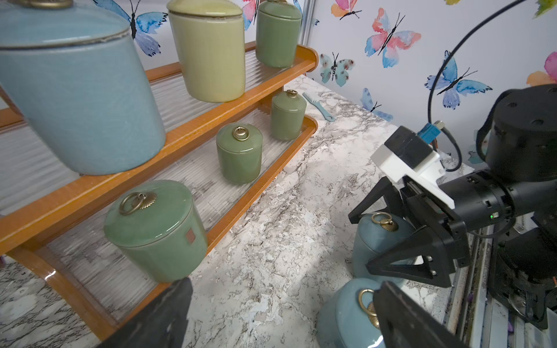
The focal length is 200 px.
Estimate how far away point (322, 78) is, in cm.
81.3
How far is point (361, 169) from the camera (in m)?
0.457
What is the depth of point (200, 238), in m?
0.230
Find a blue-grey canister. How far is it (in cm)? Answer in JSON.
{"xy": [74, 81], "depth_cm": 11.0}
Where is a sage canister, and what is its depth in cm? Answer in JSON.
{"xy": [153, 225], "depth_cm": 18.1}
